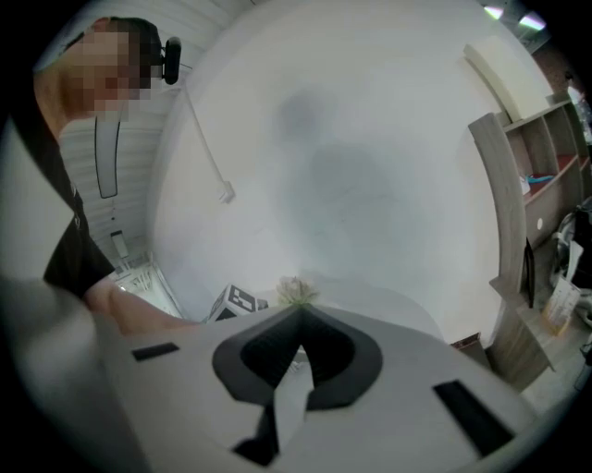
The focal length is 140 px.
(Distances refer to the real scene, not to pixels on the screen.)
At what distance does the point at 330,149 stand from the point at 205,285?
1.474 metres

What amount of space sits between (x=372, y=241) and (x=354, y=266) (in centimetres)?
12.5

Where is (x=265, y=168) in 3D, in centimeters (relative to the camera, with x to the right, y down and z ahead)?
(-14.1, -28.6, 56.4)

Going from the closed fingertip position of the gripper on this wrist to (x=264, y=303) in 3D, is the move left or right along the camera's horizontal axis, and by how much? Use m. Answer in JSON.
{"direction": "left", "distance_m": 0.060}

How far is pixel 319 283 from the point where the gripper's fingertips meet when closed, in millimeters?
533

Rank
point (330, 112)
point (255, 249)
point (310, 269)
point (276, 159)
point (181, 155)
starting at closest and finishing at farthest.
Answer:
point (330, 112) < point (276, 159) < point (310, 269) < point (255, 249) < point (181, 155)

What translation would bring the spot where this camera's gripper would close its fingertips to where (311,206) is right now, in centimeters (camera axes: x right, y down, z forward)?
(5.7, -16.2, 42.9)

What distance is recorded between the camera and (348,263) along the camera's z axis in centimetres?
54.0

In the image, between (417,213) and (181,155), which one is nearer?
(417,213)

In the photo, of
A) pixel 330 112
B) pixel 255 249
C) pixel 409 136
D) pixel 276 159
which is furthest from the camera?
pixel 255 249

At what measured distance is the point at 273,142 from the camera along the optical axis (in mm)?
515

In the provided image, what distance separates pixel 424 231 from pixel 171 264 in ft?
8.487

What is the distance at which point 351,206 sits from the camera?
475mm

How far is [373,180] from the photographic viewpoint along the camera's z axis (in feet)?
1.377

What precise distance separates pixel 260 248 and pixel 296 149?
0.499m

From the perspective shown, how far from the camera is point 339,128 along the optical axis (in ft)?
1.339

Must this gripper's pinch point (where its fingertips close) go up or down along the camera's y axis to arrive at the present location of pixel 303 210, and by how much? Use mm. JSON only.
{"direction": "up", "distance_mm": 150}

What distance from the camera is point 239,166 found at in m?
0.617

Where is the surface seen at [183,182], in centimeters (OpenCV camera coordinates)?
(-89.4, -40.6, 86.8)

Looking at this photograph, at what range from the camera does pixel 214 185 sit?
723mm

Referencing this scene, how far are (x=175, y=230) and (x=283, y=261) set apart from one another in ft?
4.250

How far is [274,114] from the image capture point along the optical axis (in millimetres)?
473

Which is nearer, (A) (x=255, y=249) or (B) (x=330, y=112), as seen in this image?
(B) (x=330, y=112)

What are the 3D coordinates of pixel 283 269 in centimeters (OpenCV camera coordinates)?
(-7.5, 17.6, 68.4)

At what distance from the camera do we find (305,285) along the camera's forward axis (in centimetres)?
53.0

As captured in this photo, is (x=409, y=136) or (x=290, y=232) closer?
(x=409, y=136)

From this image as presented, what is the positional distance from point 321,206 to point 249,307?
420 mm
